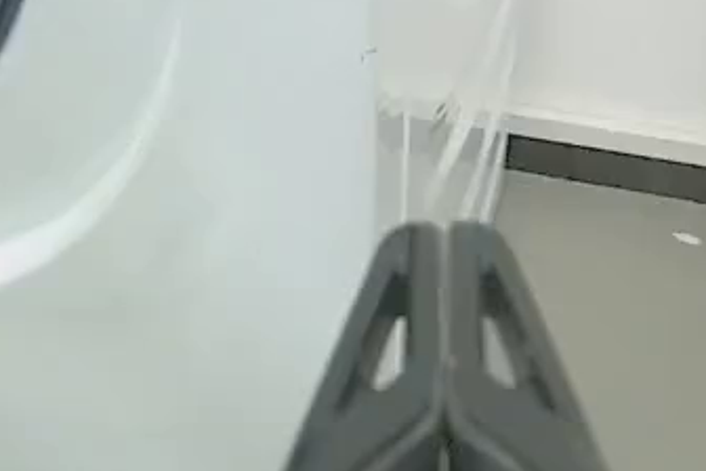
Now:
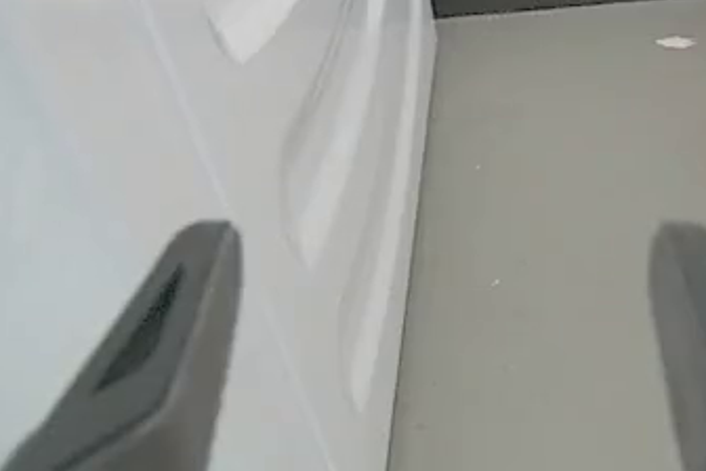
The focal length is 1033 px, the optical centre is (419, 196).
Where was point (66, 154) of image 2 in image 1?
[360, 266]
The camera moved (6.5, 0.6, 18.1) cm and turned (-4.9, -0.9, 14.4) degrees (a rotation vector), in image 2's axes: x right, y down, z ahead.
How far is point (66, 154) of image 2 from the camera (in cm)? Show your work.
Match in image 1: (360, 266)
Lens distortion: small
With the camera's turn undone = (360, 266) rotated by (4.9, 0.9, -14.4) degrees = (384, 189)
Disparity in x = 384 - 66 = 318 px
Pixels from centre = 384 - 419 = -35 px
Depth = (focal length · move right - pixels from centre · move ahead) / disparity = (1033 · 6.5 - (-35) · 18.1) / 318 = (6714.5 - (-633.5)) / 318 = 7348 / 318 = 23.1 cm
